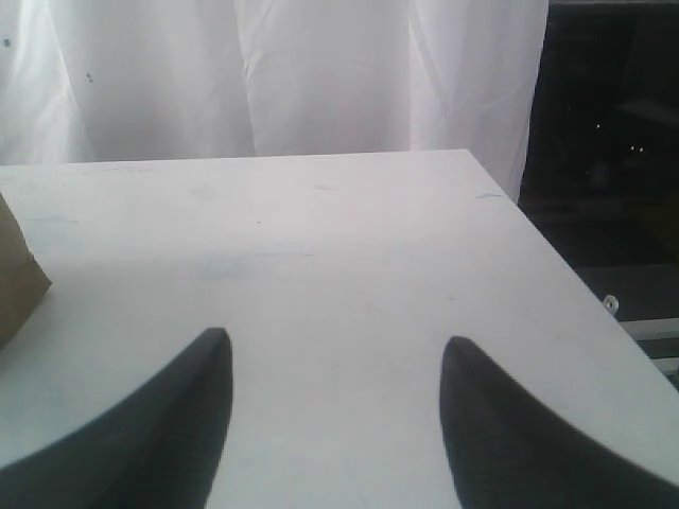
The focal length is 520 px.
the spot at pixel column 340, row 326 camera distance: 41.1 cm
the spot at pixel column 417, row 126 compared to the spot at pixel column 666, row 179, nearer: The spot at pixel column 417, row 126
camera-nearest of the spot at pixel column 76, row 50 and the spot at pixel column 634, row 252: The spot at pixel column 76, row 50
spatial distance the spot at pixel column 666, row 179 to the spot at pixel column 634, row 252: 24.5 cm
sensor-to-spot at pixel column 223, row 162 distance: 73.1 cm
